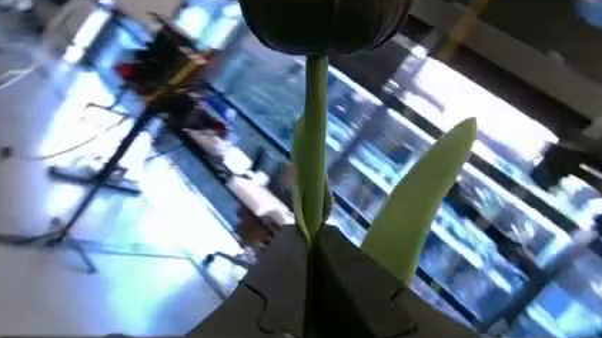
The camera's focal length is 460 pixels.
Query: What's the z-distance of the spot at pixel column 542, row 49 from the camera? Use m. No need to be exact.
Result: The spot at pixel column 542, row 49 sits about 3.0 m away.
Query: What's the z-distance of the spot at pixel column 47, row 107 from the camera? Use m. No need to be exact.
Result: The spot at pixel column 47, row 107 sits about 3.6 m away.
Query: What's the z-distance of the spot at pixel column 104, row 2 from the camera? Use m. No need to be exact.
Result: The spot at pixel column 104, row 2 sits about 3.8 m away.
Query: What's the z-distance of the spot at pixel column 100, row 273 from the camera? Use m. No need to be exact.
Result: The spot at pixel column 100, row 273 sits about 2.2 m away.
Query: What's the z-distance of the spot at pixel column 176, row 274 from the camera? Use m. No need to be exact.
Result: The spot at pixel column 176, row 274 sits about 2.7 m away.
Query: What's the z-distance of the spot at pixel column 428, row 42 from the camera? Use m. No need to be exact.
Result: The spot at pixel column 428, row 42 sits about 3.3 m away.
